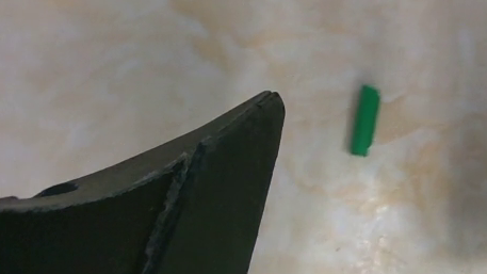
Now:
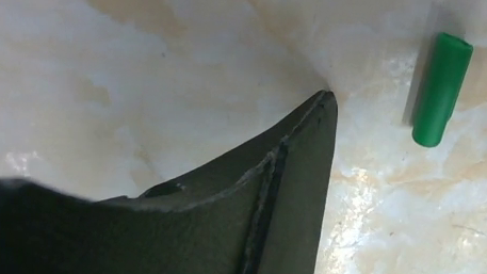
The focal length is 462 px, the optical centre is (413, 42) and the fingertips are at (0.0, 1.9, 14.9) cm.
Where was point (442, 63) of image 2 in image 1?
[365, 102]
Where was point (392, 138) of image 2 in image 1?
[338, 158]
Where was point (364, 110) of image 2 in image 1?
[322, 135]
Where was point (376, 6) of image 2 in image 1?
[329, 70]
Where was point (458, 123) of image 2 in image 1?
[378, 153]
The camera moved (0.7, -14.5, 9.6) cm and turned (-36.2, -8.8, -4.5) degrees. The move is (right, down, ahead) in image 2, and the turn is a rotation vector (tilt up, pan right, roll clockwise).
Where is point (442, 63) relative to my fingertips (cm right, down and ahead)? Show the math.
Same point in image 1: (365, 102)
Lens distortion: small
Without the rotation = (365, 102) rotated by (36.2, 8.8, 4.5) degrees = (445, -214)
Parallax in y = -214 - 63 = -277 px
Pixels from centre = -214 - 42 = -256 px
Depth = (focal length × move down - pixels from centre × move ahead) / parallax = (462 × (-14.5) - (-256) × 9.6) / (-277) = (-6699 - (-2457.6)) / (-277) = -4241.4 / (-277) = 15.3 cm
Right of the camera = (x - centre x) × depth / focal length = (442 - 413) × 15.3 / 462 = 1.0 cm
Down from the camera = (y - centre y) × depth / focal length = (63 - 42) × 15.3 / 462 = 0.7 cm
From the fingertips = (right, down, depth) - fingertips = (1.0, 0.7, 15.3) - (0.0, 1.9, 14.9) = (1.0, -1.2, 0.4) cm
Between the fingers? maybe
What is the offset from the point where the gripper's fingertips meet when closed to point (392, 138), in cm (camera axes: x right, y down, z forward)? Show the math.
Same point in image 1: (338, 158)
Lens distortion: small
Without the rotation = (338, 158) rotated by (36.2, 8.8, 4.5) degrees = (413, -149)
Parallax in y = -149 - 138 = -287 px
Pixels from centre = -149 - 42 = -191 px
Depth = (focal length × move down - pixels from centre × move ahead) / parallax = (462 × (-14.5) - (-191) × 9.6) / (-287) = (-6699 - (-1833.6)) / (-287) = -4865.4 / (-287) = 17.0 cm
Right of the camera = (x - centre x) × depth / focal length = (392 - 413) × 17.0 / 462 = -0.8 cm
Down from the camera = (y - centre y) × depth / focal length = (138 - 42) × 17.0 / 462 = 3.5 cm
From the fingertips = (right, down, depth) - fingertips = (-0.8, 3.5, 17.0) - (0.0, 1.9, 14.9) = (-0.8, 1.6, 2.1) cm
Between the fingers? no
